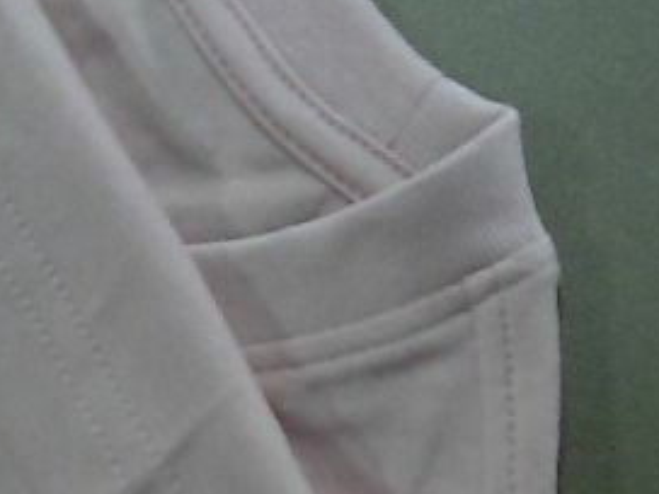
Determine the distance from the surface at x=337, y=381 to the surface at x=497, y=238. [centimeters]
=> Straight-line distance, the surface at x=337, y=381 to the surface at x=497, y=238: 3.1 cm.
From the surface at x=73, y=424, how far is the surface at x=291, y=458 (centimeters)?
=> Going straight from the surface at x=73, y=424 to the surface at x=291, y=458 covers 3.3 cm.
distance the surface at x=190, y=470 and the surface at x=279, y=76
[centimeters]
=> In the real scene, the surface at x=190, y=470 and the surface at x=279, y=76 are separated by 6.0 cm, point to point.
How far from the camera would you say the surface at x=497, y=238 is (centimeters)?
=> Judging by eye, the surface at x=497, y=238 is 16.1 cm from the camera.
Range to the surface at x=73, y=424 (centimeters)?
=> In camera coordinates, the surface at x=73, y=424 has a depth of 16.5 cm.
